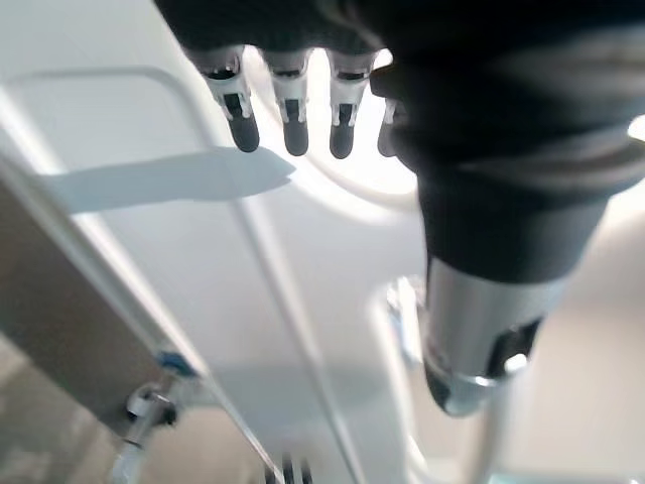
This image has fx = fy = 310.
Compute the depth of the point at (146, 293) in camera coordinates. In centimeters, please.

25.8 cm

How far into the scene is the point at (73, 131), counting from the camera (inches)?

7.5 in

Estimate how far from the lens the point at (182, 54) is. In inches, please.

6.4 in

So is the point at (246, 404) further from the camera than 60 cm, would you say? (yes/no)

no

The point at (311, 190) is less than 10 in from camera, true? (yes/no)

yes

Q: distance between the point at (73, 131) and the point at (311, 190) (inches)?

5.9 in

